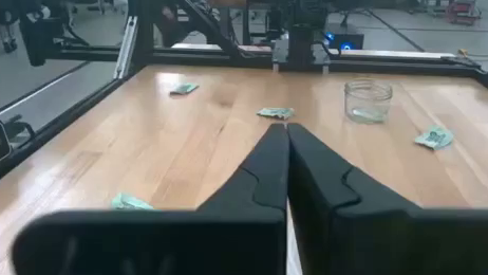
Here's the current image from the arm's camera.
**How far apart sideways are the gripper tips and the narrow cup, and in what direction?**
right: 162 mm

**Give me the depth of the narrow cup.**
516 mm

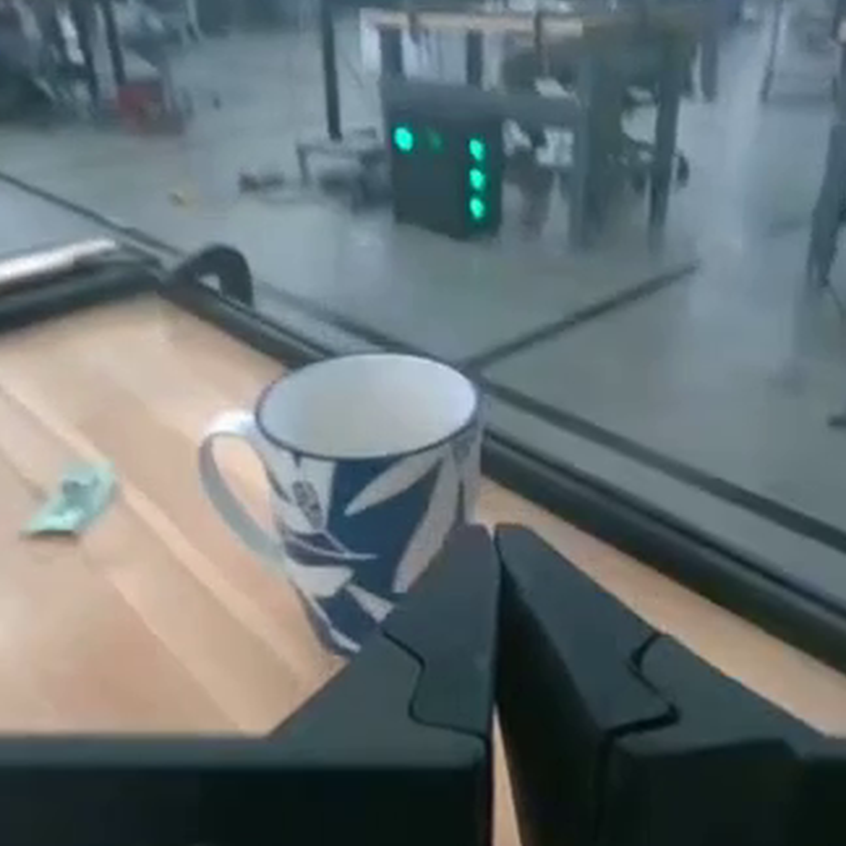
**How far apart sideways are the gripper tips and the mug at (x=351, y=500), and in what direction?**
left: 30 mm

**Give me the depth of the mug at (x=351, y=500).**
294 mm

